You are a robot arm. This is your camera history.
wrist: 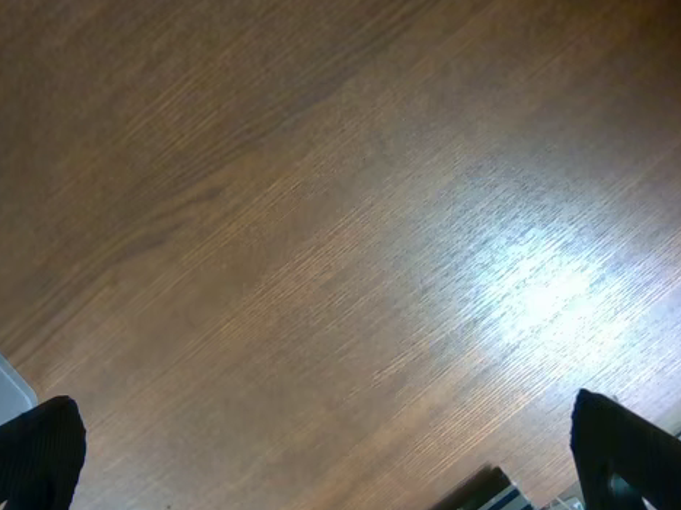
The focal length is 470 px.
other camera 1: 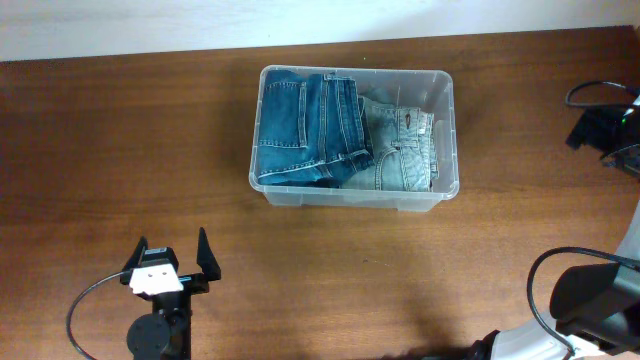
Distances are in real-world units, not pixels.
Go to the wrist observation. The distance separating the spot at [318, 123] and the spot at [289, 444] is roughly 9.7 inches.
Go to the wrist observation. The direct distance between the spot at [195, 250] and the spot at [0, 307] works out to 5.7 inches.
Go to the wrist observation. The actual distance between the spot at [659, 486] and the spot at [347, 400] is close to 12.1 inches.
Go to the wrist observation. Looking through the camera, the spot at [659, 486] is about 2.9 inches away.
